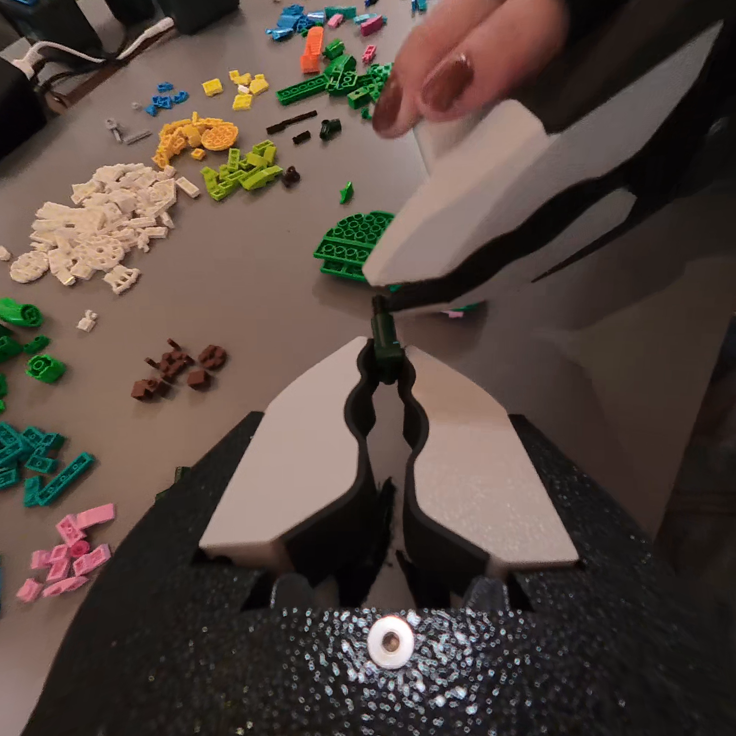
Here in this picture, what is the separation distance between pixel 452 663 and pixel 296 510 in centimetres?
3.5

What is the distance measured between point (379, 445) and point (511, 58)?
0.166 m

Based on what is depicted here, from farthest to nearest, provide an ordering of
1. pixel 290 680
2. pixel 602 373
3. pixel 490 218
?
pixel 602 373
pixel 490 218
pixel 290 680

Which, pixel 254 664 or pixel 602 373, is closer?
pixel 254 664

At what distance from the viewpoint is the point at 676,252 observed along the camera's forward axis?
0.229m

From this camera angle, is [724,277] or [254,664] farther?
[724,277]

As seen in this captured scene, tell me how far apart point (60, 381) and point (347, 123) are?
29.1 centimetres

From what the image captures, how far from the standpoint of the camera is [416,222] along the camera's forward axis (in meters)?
0.099

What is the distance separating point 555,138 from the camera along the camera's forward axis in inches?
3.26

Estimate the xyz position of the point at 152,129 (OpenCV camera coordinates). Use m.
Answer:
(-0.193, -0.215, 0.364)

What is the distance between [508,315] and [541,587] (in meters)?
0.193

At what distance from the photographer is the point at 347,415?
0.094 m

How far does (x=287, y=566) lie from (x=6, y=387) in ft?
0.965

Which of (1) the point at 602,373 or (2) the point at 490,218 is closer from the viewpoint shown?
(2) the point at 490,218

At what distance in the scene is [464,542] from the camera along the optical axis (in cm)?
6.4

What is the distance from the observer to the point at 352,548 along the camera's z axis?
0.071m

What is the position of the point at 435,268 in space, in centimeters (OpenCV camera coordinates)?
(1.9, -2.7, 10.6)

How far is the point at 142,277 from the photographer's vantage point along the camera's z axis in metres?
0.286

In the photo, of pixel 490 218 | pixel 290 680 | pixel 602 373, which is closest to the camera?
pixel 290 680

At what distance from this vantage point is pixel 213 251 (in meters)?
0.287

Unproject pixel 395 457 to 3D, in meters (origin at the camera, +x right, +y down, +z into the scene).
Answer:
(0.016, 0.048, 0.201)

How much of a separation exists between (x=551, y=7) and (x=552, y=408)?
0.166 metres

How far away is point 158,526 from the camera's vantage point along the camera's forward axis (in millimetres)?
69
